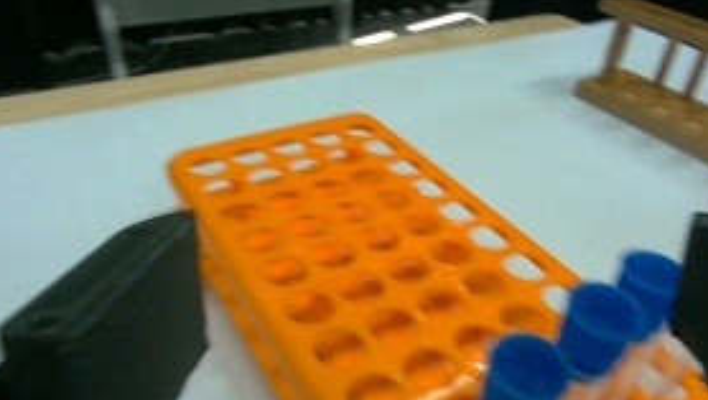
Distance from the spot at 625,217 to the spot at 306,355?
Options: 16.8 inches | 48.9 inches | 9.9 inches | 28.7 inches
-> 9.9 inches
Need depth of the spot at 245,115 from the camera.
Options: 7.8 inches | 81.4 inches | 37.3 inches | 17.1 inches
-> 17.1 inches
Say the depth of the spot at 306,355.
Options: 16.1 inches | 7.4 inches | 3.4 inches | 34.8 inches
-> 7.4 inches
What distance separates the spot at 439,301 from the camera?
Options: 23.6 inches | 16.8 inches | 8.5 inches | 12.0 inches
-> 8.5 inches
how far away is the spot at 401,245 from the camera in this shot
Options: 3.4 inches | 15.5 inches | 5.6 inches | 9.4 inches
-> 9.4 inches
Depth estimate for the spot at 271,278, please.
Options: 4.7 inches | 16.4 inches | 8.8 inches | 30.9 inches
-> 8.8 inches
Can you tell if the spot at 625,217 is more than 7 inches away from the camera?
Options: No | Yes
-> Yes
